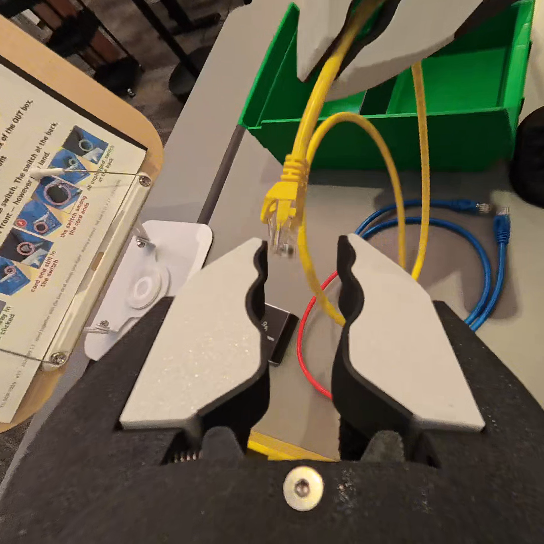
the spot at pixel (528, 354) vs the spot at pixel (177, 309) nearer - the spot at pixel (177, 309)
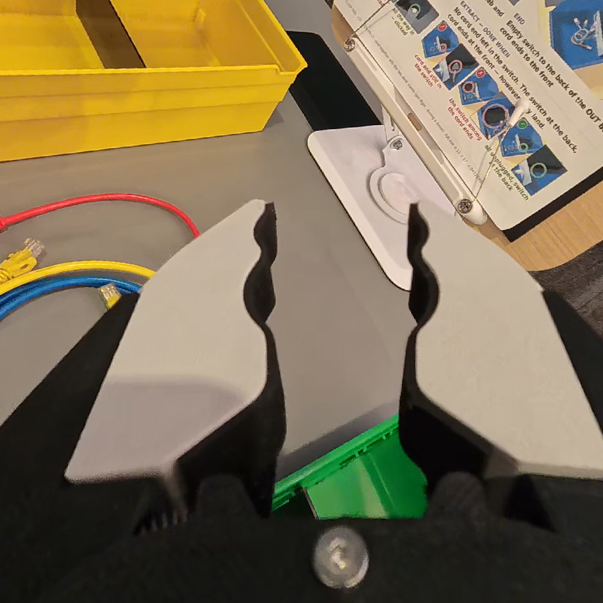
the spot at pixel (81, 303) vs the spot at pixel (259, 362) nearer - the spot at pixel (259, 362)
